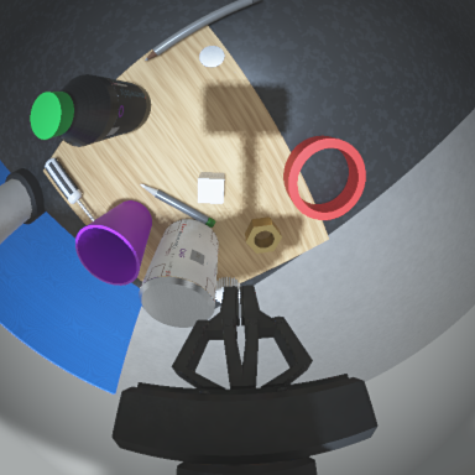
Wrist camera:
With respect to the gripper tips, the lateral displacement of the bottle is 0.097 m to the left.
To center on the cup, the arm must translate left.
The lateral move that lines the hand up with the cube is 0.026 m to the left.
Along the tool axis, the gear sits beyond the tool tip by 0.117 m.
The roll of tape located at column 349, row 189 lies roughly 0.186 m from the fingertips.
